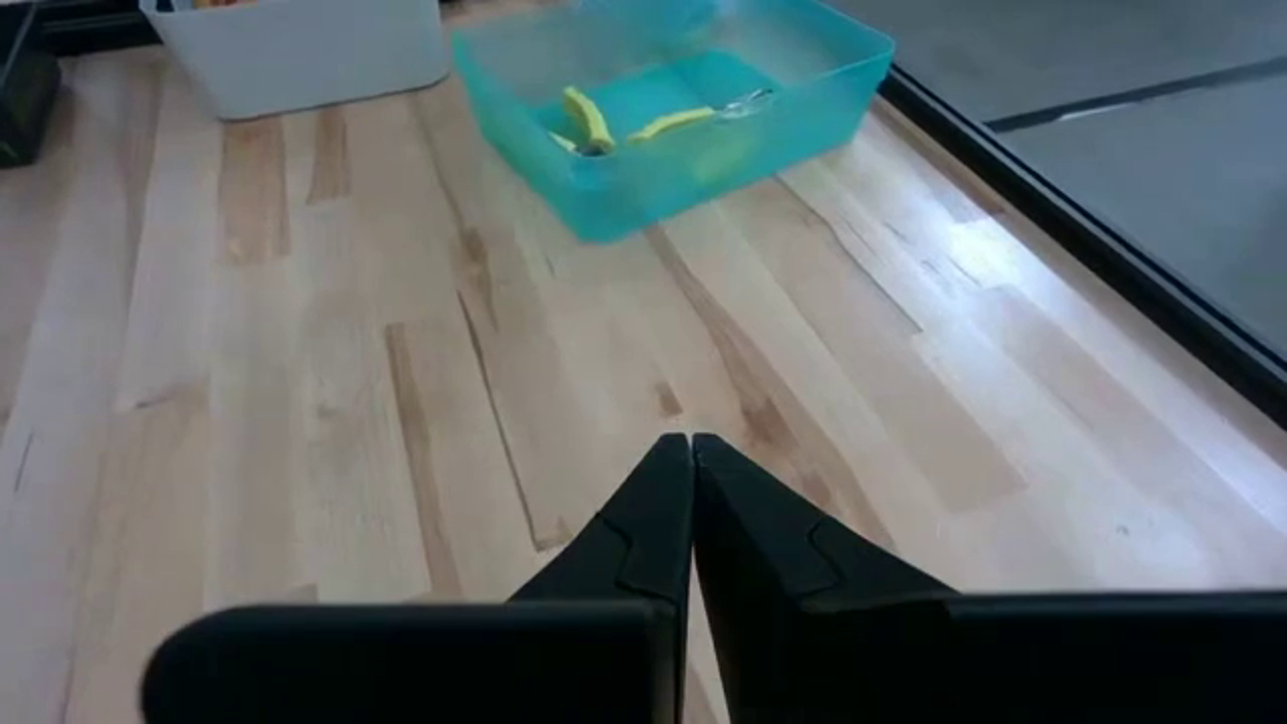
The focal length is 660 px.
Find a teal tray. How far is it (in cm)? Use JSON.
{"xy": [668, 57], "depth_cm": 53.2}
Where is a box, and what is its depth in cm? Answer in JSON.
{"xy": [278, 57], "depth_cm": 46.1}
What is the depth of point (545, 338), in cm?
35.3
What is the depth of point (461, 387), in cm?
33.2
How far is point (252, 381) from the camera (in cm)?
33.2
